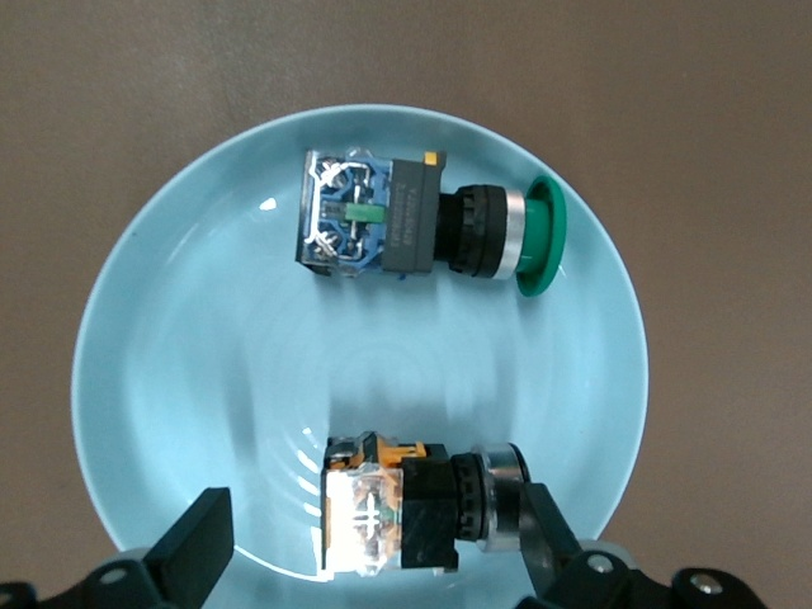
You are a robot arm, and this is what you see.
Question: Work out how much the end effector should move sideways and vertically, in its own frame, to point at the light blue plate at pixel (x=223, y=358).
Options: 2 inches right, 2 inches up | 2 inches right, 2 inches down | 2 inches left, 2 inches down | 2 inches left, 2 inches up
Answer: 2 inches left, 2 inches up

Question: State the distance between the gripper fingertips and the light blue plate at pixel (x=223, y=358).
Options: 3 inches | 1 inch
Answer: 3 inches

